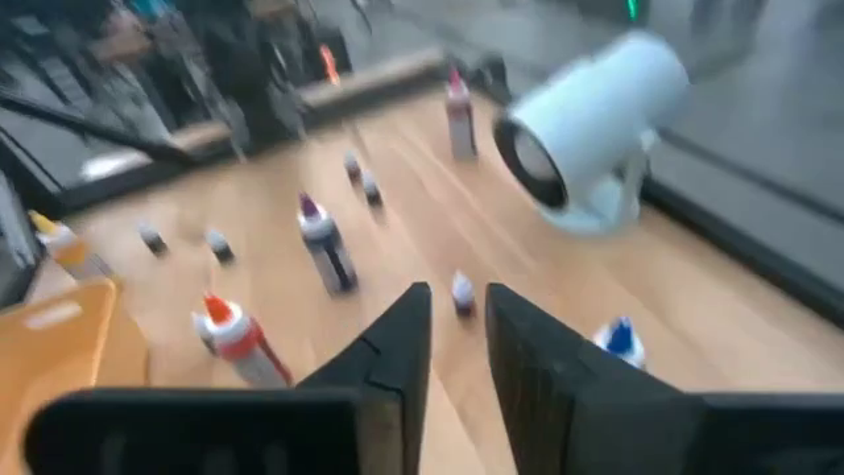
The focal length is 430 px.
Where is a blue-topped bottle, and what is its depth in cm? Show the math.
Pixel: (613, 335)
Endpoints: (603, 326), (644, 349)
Size in pixels = √((644 - 603)² + (349 - 326)²) = 47 px
Physical size ≈ 2.6 cm
Distance from the camera = focal length · physical size / size in pixels = 430 · 2.6 / 47 = 23.8 cm
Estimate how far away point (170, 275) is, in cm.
52.1
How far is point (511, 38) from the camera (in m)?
3.566
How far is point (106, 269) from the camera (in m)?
0.501
